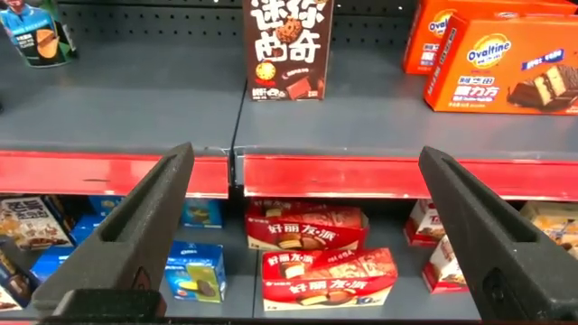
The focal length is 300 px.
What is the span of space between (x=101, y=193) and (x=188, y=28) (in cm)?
30.8

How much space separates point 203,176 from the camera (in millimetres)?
258

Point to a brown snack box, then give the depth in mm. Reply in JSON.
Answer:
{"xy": [288, 47], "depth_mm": 287}

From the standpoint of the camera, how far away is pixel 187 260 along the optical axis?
460 millimetres

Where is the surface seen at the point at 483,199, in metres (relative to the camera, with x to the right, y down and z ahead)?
(0.063, 0.012, 0.094)

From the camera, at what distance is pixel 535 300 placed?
0.07m

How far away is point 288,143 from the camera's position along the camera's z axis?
0.860 feet

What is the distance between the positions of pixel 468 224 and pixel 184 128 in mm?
246

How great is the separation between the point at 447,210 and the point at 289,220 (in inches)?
18.22

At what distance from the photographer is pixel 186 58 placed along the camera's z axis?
0.42 meters

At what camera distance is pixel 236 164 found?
0.25 meters

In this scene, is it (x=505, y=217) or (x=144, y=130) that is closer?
(x=505, y=217)

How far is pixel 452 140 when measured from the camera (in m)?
0.28

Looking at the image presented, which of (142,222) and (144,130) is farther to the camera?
(144,130)

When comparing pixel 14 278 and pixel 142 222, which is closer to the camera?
pixel 142 222

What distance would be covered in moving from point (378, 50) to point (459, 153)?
255 millimetres

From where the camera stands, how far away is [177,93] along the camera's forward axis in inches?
13.13

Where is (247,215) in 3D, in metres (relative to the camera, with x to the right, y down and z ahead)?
(-0.074, 0.101, 0.568)
